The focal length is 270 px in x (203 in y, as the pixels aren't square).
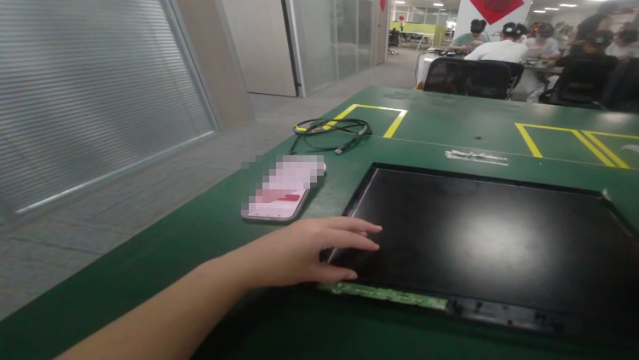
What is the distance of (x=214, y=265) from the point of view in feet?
0.977

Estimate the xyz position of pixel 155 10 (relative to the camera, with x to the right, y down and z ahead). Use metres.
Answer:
(-0.836, -1.173, 1.529)

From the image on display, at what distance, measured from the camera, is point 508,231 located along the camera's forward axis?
1196 mm

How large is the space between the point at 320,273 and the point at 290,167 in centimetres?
23.1

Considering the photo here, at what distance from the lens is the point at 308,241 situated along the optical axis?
0.975ft

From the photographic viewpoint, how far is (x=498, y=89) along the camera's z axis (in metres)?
1.172

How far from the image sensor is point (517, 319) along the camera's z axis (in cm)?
26.4

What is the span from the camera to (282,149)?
62.7cm

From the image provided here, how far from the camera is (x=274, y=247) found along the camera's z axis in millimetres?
300

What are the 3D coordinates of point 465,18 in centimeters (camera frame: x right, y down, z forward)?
(211.7, -326.0, 317.5)

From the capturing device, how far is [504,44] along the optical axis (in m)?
1.729

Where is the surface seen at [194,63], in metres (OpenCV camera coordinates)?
(-0.756, -0.965, 1.835)

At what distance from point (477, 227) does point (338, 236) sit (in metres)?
1.216

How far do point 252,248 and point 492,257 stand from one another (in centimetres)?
146.8

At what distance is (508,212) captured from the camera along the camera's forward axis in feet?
3.673

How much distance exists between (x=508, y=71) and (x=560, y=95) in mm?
1378
